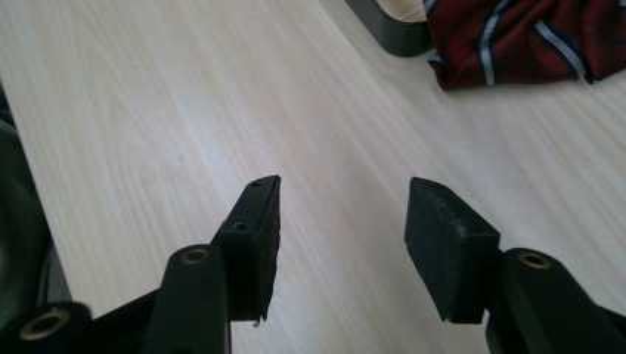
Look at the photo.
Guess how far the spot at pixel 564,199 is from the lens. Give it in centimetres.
About 15.6 centimetres
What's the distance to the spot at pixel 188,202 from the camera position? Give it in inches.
About 7.3 inches
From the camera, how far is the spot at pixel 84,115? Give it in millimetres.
About 209 millimetres
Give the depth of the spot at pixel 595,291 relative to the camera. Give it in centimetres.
About 14.7 centimetres
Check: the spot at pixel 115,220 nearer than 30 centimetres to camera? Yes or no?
Yes
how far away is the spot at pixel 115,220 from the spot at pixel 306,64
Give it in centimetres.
About 14.7 centimetres
